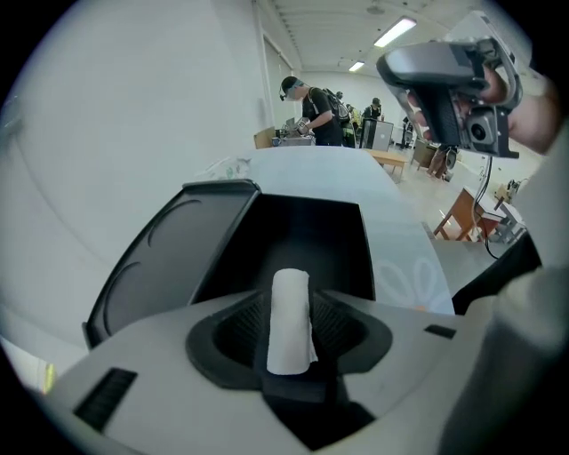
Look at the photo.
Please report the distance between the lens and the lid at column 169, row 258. 10.4 centimetres
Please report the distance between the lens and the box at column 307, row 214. 16.2 centimetres
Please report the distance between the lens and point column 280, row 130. 148.9 centimetres
